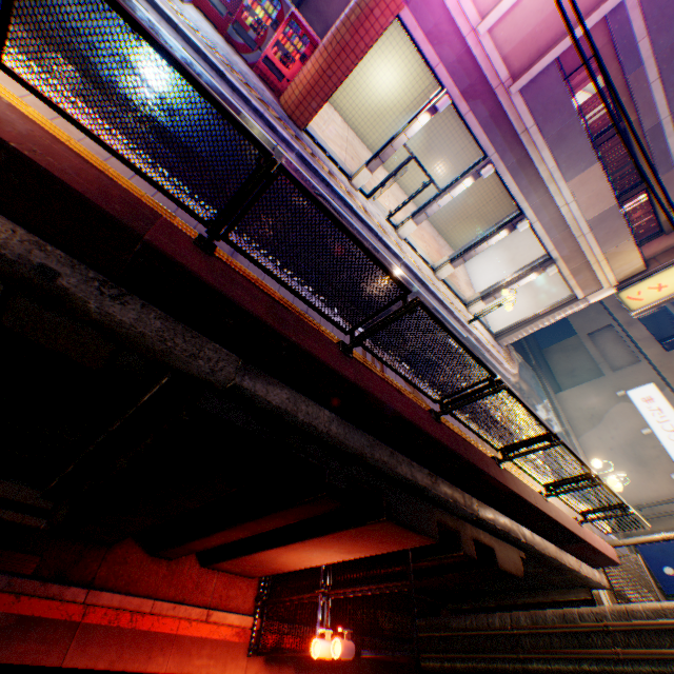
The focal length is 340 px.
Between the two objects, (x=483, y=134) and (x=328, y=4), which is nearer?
(x=483, y=134)

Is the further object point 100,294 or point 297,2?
point 297,2

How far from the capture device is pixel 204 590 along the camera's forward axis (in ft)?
27.4

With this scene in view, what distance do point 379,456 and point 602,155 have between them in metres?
15.4

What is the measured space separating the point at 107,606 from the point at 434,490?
713cm

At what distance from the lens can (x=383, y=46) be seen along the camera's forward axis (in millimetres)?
15805

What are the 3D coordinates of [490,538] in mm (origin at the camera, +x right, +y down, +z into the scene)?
(3476, 4575, 7645)

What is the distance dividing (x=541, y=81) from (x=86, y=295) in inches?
532

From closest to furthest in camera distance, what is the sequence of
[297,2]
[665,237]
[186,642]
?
[186,642], [297,2], [665,237]

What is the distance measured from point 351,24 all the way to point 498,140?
6006mm

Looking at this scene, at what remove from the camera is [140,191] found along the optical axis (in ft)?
16.2

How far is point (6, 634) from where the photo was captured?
19.3 ft

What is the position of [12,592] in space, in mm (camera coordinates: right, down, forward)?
(-5939, 4668, 6160)

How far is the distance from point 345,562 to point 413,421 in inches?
208

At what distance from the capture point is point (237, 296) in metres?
3.82

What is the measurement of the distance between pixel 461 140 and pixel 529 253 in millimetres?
7541

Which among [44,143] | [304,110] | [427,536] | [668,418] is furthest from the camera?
[668,418]

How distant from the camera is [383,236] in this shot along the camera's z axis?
508 inches

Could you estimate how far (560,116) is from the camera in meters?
11.0

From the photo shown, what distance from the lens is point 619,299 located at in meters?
14.8

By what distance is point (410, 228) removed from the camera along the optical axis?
14.1m

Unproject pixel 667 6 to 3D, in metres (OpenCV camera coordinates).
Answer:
(8.97, -8.97, 9.16)

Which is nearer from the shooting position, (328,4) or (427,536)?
(427,536)
